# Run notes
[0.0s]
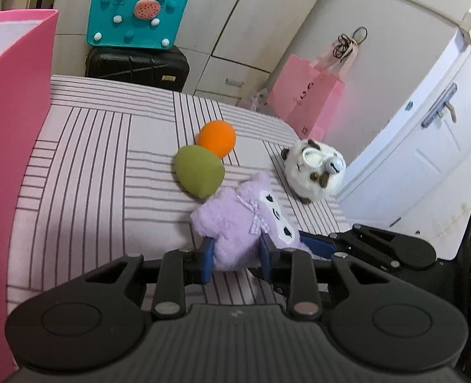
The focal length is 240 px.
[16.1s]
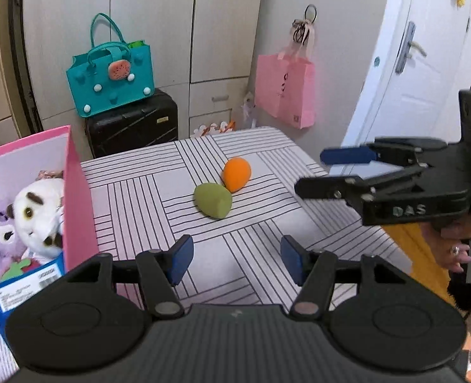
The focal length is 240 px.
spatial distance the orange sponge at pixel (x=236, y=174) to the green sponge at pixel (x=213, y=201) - 0.060 metres
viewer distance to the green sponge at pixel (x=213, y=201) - 0.284 metres
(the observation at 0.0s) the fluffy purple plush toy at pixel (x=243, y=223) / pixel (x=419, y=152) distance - 0.992 metres
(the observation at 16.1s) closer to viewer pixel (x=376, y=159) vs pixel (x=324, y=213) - pixel (x=376, y=159)
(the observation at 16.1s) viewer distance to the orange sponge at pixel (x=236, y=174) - 0.324 metres
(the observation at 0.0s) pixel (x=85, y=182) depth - 0.167 metres
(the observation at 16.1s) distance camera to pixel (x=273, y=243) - 0.284 metres
